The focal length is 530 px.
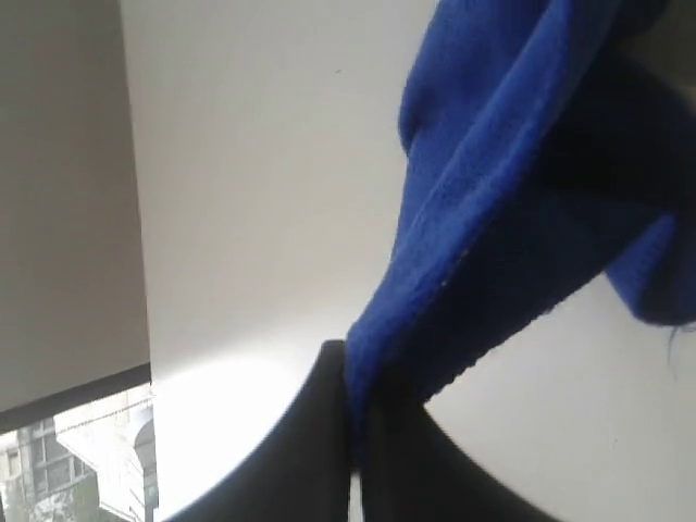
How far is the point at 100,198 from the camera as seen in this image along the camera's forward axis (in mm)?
755

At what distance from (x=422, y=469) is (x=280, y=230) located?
0.371 m

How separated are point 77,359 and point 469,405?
2.527ft

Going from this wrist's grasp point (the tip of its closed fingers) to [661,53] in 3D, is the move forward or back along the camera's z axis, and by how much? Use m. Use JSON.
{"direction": "forward", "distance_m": 0.087}

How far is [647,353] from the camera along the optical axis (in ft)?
0.761

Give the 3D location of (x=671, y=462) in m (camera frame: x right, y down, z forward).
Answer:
(0.139, 0.097, 0.231)

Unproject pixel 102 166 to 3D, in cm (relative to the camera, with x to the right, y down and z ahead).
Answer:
(-33.0, -9.5, 73.1)

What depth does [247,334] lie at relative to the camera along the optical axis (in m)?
0.501

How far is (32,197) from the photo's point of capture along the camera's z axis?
70.3cm

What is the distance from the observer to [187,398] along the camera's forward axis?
2.084 ft

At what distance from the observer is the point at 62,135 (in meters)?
0.685

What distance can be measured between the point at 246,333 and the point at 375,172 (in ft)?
0.779

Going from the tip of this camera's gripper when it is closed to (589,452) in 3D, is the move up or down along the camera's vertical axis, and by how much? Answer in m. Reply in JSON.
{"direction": "down", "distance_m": 0.072}

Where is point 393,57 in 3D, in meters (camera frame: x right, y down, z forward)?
(0.028, -0.105, 0.315)

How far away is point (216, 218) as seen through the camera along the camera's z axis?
515 mm

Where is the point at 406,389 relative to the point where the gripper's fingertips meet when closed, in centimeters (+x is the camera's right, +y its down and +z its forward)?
(0.9, -0.5, -2.7)

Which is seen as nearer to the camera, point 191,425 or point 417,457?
point 417,457

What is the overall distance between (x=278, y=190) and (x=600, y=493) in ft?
0.955

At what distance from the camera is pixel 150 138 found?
1.997 feet

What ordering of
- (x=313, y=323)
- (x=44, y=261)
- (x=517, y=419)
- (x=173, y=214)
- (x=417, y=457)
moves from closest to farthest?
(x=417, y=457)
(x=517, y=419)
(x=313, y=323)
(x=173, y=214)
(x=44, y=261)

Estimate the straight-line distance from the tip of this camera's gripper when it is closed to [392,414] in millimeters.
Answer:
36

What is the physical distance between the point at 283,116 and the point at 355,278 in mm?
137

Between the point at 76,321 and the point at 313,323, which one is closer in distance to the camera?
the point at 313,323

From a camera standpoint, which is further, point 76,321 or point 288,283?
point 76,321

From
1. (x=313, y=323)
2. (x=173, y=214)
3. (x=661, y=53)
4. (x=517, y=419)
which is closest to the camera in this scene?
(x=661, y=53)

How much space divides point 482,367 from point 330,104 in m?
0.195

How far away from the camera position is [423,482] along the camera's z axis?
6.7 centimetres
